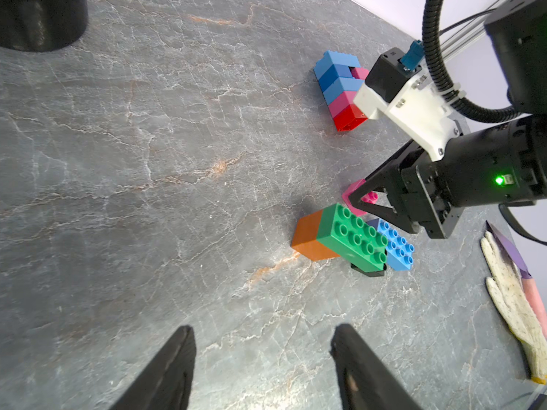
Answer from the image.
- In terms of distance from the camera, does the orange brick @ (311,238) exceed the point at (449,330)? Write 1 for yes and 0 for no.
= 0
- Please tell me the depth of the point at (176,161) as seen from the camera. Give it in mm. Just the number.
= 211
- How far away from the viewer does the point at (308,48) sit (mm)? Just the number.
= 366
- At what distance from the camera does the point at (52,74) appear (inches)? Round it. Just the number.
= 7
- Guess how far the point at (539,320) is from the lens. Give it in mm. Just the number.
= 475
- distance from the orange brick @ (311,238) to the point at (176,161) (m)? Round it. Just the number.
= 0.14
